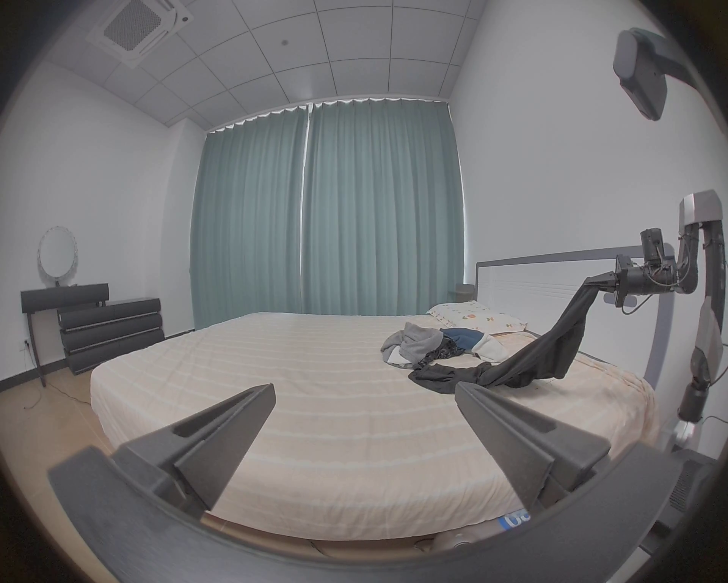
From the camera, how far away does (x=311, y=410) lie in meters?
0.444

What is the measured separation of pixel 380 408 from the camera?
1.506 feet

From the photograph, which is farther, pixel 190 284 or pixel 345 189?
pixel 190 284

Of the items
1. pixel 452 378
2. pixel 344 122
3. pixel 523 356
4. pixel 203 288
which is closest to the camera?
pixel 523 356

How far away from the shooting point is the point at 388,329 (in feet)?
4.044

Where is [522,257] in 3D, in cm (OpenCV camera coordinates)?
(96.7, -20.4, 98.6)

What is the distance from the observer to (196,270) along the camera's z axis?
2.067 meters

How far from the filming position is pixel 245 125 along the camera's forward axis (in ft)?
6.201

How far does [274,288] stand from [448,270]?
1.850 m

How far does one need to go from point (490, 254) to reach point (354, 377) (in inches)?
55.60

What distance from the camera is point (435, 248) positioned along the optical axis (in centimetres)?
192.0

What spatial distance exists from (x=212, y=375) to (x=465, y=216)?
2275mm

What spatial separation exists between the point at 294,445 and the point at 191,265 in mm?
2812

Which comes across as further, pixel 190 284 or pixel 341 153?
pixel 190 284

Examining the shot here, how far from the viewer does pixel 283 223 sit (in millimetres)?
1959

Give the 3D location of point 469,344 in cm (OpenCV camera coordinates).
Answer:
(44.6, 22.3, 74.7)

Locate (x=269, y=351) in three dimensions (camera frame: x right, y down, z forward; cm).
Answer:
(-41.3, 26.6, 80.2)

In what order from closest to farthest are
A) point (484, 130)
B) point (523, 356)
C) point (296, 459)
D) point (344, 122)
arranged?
point (296, 459) < point (523, 356) < point (484, 130) < point (344, 122)

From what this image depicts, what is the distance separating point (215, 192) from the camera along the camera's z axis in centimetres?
198.1

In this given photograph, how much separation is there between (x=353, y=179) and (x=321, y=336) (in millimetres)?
1642

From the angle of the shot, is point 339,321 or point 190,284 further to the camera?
point 190,284

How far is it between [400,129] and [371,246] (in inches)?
56.04

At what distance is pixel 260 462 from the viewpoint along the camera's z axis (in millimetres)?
268
